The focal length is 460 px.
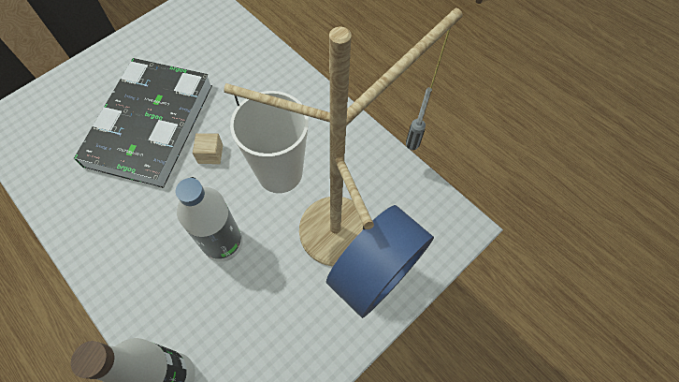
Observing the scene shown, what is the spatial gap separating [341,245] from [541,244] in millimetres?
1211

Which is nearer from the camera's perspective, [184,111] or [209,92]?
[184,111]

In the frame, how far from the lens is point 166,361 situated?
1.610ft

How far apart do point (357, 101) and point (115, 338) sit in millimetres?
467

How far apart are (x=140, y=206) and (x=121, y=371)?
13.04 inches

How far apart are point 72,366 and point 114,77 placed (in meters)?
0.58

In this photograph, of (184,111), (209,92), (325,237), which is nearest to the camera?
(325,237)

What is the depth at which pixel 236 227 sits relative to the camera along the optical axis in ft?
2.05

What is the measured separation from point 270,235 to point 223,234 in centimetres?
10.5

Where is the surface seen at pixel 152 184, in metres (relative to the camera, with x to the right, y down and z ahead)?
(-0.296, -0.010, 0.711)

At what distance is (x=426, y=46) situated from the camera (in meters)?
0.45

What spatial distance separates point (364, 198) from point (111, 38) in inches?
22.47

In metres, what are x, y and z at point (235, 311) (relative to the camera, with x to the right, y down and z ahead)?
(-0.146, 0.167, 0.631)

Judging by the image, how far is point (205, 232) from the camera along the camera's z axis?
55.3 cm

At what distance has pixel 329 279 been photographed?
439 mm

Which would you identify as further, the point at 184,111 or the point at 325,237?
the point at 184,111

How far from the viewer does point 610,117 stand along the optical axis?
6.162ft

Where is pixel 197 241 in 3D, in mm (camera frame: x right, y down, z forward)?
(-184, 65, 584)

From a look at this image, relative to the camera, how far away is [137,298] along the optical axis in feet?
2.08

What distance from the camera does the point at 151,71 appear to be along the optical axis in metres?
0.77

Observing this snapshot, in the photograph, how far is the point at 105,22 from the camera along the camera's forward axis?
67.12 inches

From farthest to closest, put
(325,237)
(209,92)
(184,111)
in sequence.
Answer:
(209,92), (184,111), (325,237)
